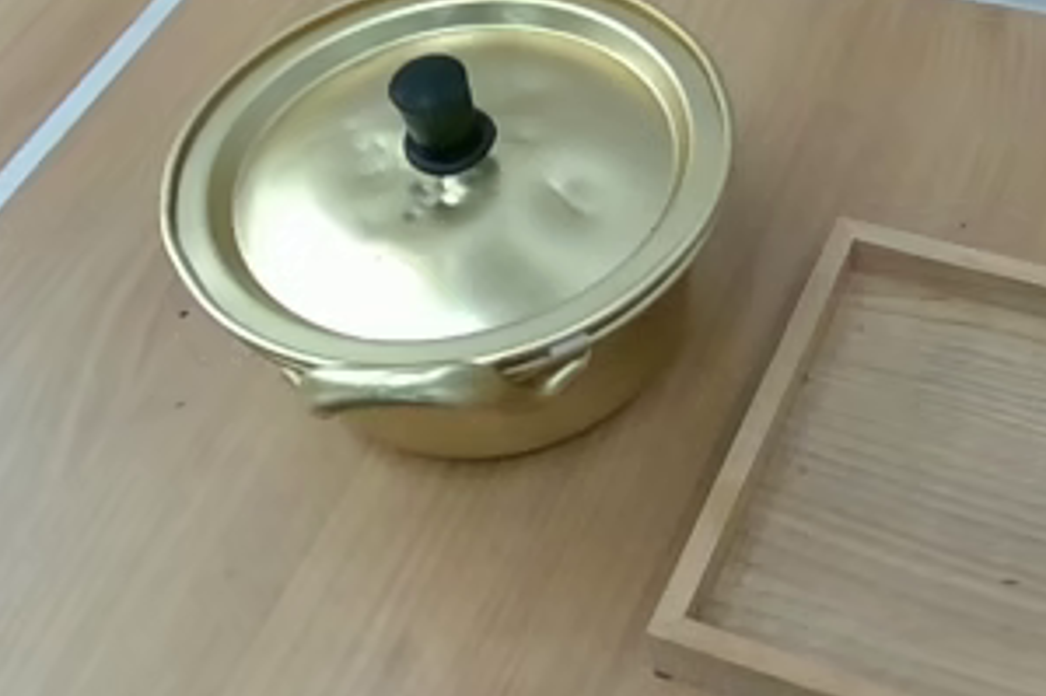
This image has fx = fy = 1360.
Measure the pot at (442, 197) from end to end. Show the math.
True span ≈ 16.2 cm
Opposite edges: (301, 26), (652, 377)
Span in pixels = √((652 - 301)² + (377 - 26)²) = 496 px
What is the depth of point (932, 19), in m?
0.53
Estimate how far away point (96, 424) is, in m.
0.45
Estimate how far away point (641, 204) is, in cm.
38.7
